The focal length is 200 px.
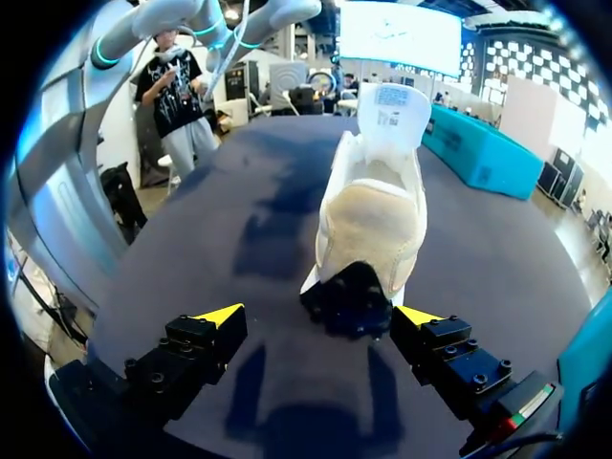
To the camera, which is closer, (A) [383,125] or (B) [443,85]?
(A) [383,125]

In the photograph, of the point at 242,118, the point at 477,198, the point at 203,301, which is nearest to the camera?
the point at 203,301

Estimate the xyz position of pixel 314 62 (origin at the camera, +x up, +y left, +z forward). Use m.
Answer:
(4.256, 0.128, 3.616)

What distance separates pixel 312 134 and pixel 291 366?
22.73 inches

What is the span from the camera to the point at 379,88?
0.15 metres

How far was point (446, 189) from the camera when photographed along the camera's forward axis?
33.5cm

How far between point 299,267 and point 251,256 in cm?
5.6

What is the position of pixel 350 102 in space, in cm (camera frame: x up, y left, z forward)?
(187.2, -44.0, 238.4)

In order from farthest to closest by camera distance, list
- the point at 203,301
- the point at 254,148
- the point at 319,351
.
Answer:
the point at 254,148 > the point at 203,301 > the point at 319,351

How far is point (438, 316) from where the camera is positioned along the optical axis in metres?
0.16

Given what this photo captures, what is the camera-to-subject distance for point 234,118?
3.47m

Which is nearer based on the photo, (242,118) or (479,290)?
(479,290)

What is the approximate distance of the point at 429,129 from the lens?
1.631ft

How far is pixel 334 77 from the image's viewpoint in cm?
237.3

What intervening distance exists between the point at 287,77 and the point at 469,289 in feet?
10.51

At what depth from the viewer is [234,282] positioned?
0.19 metres

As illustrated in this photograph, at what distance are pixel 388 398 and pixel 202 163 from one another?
1.820ft

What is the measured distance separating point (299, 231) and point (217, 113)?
4333 millimetres

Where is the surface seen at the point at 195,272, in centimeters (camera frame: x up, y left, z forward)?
(-4.2, 14.1, 19.6)

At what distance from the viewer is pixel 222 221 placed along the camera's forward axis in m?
0.26

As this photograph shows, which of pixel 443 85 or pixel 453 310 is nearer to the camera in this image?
pixel 453 310

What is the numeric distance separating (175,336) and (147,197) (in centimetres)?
269.8

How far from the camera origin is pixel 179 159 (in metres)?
1.02
